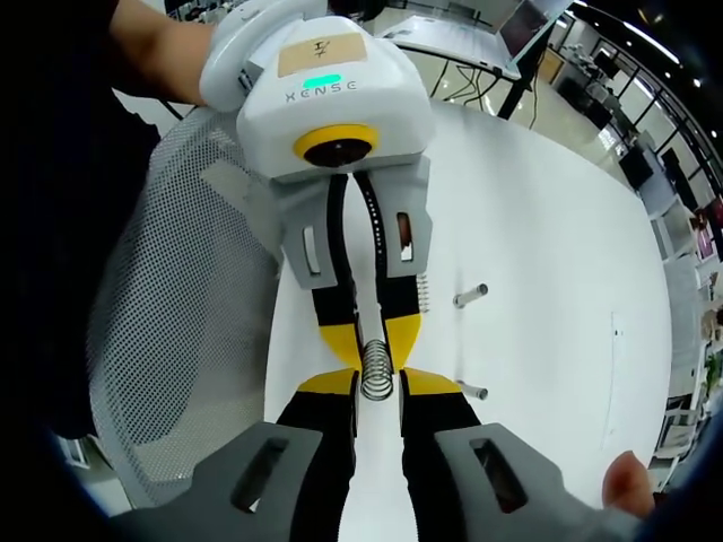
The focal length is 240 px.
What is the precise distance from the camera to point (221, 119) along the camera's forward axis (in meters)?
0.176

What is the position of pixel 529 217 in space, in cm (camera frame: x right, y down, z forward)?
(25.6, -8.3, 32.0)

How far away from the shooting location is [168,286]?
0.154 m

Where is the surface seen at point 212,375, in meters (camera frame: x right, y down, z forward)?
(-0.163, 0.111, 0.192)

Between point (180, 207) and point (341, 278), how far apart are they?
0.173m

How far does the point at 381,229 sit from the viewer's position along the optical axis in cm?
12.1

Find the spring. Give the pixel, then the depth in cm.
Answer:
(375, 374), 11.9 cm

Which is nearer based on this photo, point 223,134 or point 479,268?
point 223,134

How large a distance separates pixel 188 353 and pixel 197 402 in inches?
2.06

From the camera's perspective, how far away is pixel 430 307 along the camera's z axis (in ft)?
0.849

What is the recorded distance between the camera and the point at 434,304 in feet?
0.855

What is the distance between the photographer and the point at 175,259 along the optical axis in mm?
162

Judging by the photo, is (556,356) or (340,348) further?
(556,356)

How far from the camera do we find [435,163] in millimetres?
337

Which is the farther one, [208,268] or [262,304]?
[262,304]

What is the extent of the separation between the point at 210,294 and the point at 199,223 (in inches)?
2.82

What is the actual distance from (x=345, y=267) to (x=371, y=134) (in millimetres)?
77

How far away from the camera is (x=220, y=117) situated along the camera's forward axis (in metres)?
0.174
